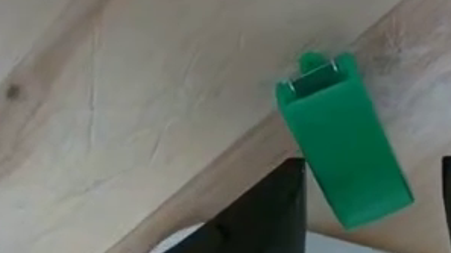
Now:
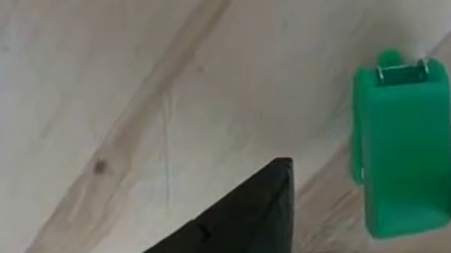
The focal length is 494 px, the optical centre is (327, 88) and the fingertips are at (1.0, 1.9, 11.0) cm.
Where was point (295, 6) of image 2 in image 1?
out of view
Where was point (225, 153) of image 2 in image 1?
[159, 91]
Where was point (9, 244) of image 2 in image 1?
out of view
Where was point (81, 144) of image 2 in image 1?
out of view
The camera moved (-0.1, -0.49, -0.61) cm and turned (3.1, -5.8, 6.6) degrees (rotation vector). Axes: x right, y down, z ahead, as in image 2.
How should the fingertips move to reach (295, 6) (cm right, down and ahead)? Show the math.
Match in image 1: out of view, so can't triangulate
Estimated depth ≈ 9.6 cm
Right of the camera = (x - centre x) · depth / focal length = (295 - 327) · 9.6 / 494 = -0.6 cm
Down from the camera = (y - centre y) · depth / focal length = (6 - 88) · 9.6 / 494 = -1.6 cm
Offset = (right, down, depth) - fingertips = (-0.6, -1.6, 9.6) - (1.0, 1.9, 11.0) = (-1.6, -3.5, -1.4) cm
Between the fingers? no
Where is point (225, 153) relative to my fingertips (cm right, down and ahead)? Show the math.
Match in image 1: (159, 91)
Lens distortion: small
With the camera's turn undone = (159, 91) rotated by (-3.1, 5.8, -6.6) degrees = (216, 133)
Shift in y = 133 - 153 = -20 px
Pixels from centre = 133 - 88 = 45 px
Depth = (focal length · move down - pixels from centre · move ahead) / shift = (494 · (-0.49) - 45 · (-0.61)) / (-20) = (-242.06 - (-27.45)) / (-20) = -214.61 / (-20) = 10.7 cm
Right of the camera = (x - centre x) · depth / focal length = (225 - 327) · 10.7 / 494 = -2.2 cm
Down from the camera = (y - centre y) · depth / focal length = (153 - 88) · 10.7 / 494 = 1.4 cm
Offset = (right, down, depth) - fingertips = (-2.2, 1.4, 10.7) - (1.0, 1.9, 11.0) = (-3.2, -0.5, -0.3) cm
Between the fingers? maybe
